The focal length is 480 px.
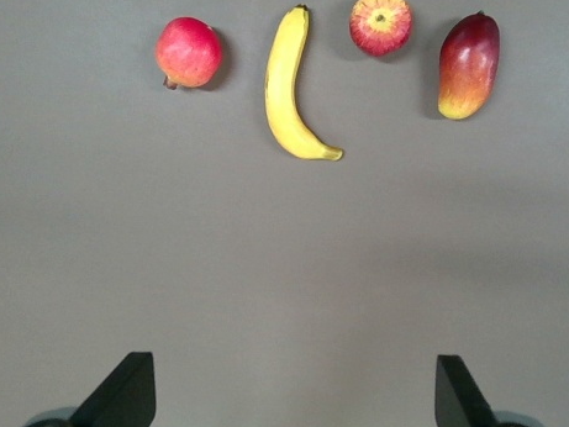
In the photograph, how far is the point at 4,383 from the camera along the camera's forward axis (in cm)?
76.9

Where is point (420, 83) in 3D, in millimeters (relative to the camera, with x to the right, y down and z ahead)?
(172, -164, 585)

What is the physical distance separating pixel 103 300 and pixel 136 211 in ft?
0.477

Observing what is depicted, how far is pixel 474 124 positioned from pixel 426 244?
16.9 cm

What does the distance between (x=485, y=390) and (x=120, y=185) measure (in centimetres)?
58.6

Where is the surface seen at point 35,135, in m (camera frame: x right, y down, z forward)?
(-0.336, -0.107, 0.673)

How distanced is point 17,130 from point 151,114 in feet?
0.620

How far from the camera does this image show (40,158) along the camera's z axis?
67.9 centimetres

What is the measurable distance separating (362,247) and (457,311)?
15.9 cm

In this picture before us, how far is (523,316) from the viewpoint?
63.1cm

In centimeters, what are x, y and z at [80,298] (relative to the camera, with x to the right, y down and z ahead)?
(-29.2, 12.1, 71.9)

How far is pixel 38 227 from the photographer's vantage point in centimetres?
70.3

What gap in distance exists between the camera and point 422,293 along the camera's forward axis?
2.113 feet

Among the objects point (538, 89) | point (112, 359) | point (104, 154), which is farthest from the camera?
point (112, 359)

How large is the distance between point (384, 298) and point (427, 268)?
0.072m

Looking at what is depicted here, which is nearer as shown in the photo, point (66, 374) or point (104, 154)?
point (104, 154)

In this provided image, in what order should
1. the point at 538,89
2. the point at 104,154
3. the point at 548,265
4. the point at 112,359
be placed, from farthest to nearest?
the point at 112,359, the point at 104,154, the point at 548,265, the point at 538,89

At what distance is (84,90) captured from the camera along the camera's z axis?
2.129ft

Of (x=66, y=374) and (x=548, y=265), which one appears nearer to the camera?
(x=548, y=265)

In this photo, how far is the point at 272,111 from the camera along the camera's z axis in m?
0.585

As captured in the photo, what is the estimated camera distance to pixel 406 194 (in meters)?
0.618

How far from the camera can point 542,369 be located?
2.111ft

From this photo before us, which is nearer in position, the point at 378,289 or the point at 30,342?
the point at 378,289
